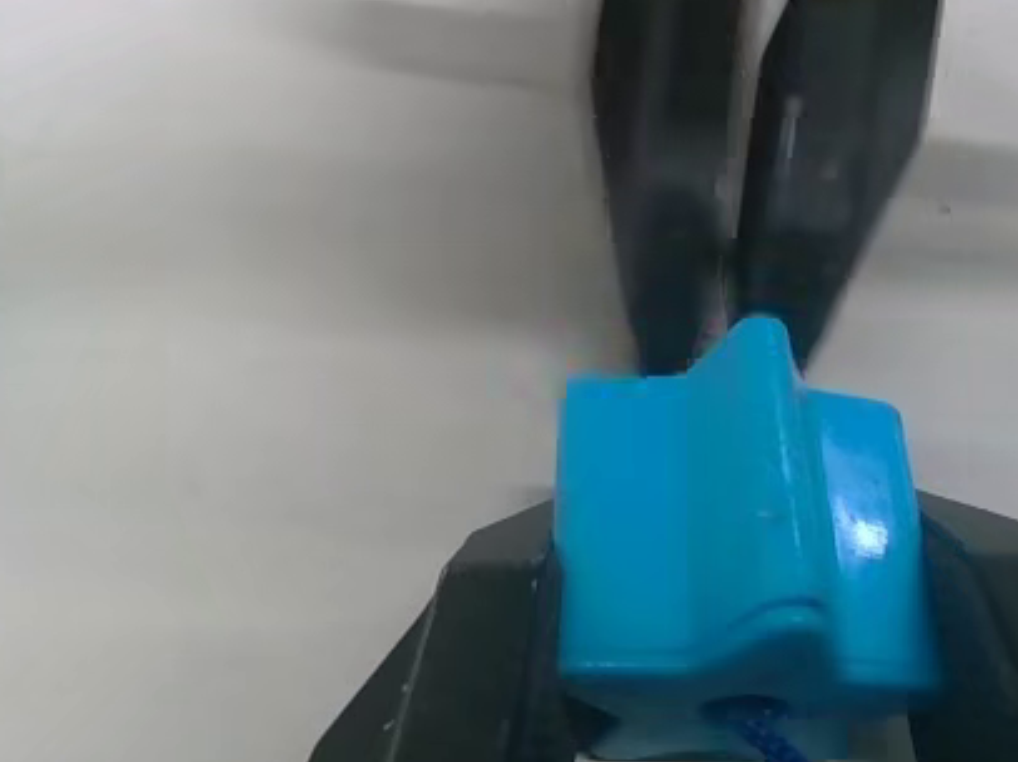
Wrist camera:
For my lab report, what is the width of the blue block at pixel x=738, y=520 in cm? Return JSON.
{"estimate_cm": 3.0}
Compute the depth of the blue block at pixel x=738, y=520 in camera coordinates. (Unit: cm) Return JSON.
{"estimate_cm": 7.8}
